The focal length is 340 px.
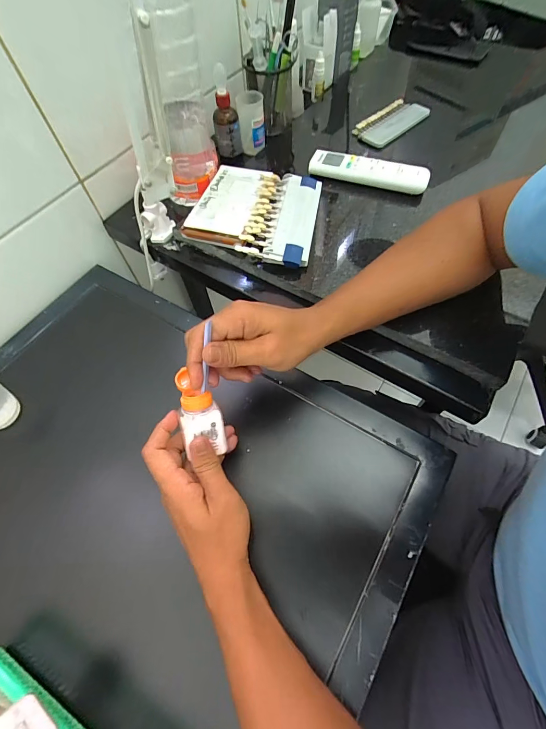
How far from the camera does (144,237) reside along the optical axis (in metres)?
0.492

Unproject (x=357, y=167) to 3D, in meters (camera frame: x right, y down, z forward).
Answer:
(0.129, -0.302, 0.513)

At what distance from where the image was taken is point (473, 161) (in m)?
1.265

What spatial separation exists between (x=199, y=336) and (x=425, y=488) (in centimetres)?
29.4

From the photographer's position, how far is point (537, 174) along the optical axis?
1.021 ft

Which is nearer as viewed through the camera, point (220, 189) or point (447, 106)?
point (220, 189)

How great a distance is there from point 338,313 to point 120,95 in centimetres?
46.7

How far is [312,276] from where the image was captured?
0.437 meters

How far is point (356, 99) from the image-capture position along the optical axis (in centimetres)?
87.3

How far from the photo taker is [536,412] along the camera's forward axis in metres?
1.090

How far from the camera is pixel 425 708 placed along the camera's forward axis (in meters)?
0.383

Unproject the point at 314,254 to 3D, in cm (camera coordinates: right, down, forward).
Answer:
(5.5, -14.7, 44.8)

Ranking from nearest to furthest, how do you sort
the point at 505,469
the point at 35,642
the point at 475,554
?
the point at 35,642, the point at 475,554, the point at 505,469

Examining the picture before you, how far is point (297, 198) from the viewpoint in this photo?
48.9 centimetres

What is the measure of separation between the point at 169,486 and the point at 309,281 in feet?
0.950

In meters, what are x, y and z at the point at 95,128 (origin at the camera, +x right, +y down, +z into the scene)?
(-0.285, -0.379, 0.539)

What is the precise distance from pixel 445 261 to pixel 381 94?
0.902m

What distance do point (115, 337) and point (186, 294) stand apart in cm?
33.0

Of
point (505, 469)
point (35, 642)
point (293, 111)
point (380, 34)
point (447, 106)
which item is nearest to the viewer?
point (35, 642)

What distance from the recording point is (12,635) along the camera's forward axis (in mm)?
386

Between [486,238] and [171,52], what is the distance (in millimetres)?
415

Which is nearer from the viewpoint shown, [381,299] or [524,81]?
[381,299]

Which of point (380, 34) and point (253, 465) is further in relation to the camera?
point (380, 34)
